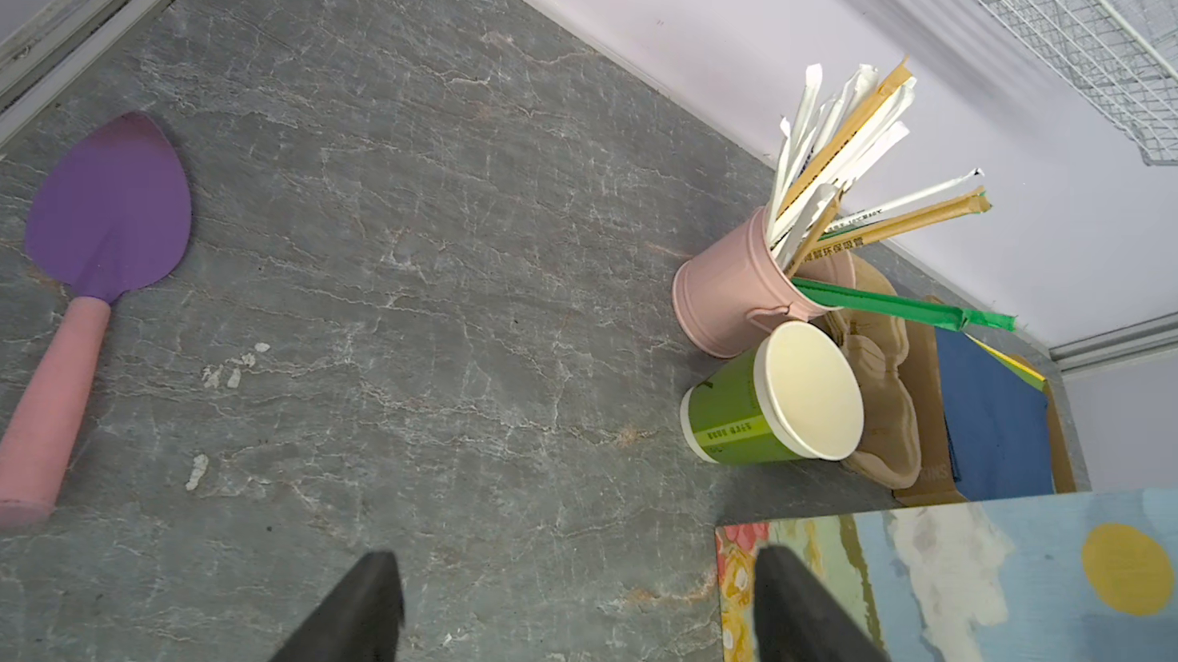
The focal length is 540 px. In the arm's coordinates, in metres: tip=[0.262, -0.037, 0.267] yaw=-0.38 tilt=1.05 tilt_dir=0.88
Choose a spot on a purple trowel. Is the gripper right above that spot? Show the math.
Purple trowel: pixel (107, 210)
Going straight down, the gripper lands at: (343, 596)
Error right in the picture ≈ -0.161 m
Error up in the picture ≈ 0.180 m
Picture right, in the arm's axes = (cos(yaw), sin(yaw)) = (cos(-0.38), sin(-0.38)) = (0.929, -0.371)
Picture up, in the arm's axes = (-sin(yaw), cos(yaw)) = (0.371, 0.929)
Move = error right · picture right + error up · picture up = -0.161 · (0.929, -0.371) + 0.180 · (0.371, 0.929) = (-0.083, 0.227) m
Target = tip + move = (0.262, -0.037) + (-0.083, 0.227) = (0.179, 0.190) m
Length of the move = √((-0.083)² + 0.227²) = 0.242 m
Lined up (within 0.02 m)? 0.242 ≥ 0.02, so no
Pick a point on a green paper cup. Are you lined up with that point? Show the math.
Green paper cup: pixel (736, 422)
Going straight down, the gripper lands at: (343, 596)
Error right in the picture ≈ 0.233 m
Error up in the picture ≈ 0.097 m
Picture right, in the arm's axes = (cos(yaw), sin(yaw)) = (cos(-0.38), sin(-0.38)) = (0.929, -0.371)
Picture up, in the arm's axes = (-sin(yaw), cos(yaw)) = (0.371, 0.929)
Move = error right · picture right + error up · picture up = 0.233 · (0.929, -0.371) + 0.097 · (0.371, 0.929) = (0.252, 0.004) m
Target = tip + move = (0.262, -0.037) + (0.252, 0.004) = (0.514, -0.033) m
Length of the move = √(0.252² + 0.004²) = 0.252 m
Lined up (within 0.02 m)? 0.252 ≥ 0.02, so no
